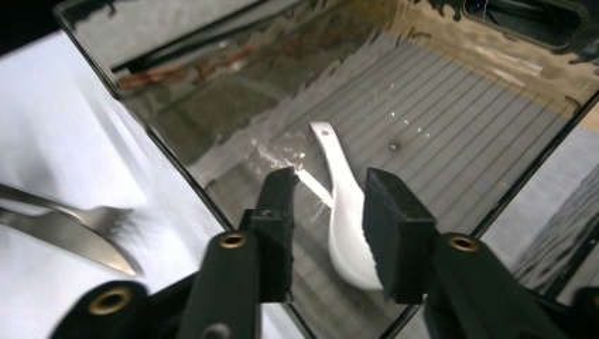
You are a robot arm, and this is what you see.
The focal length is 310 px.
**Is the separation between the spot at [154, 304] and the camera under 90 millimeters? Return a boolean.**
True

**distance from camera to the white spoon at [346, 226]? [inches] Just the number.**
7.5

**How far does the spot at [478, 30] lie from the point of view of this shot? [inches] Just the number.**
9.9

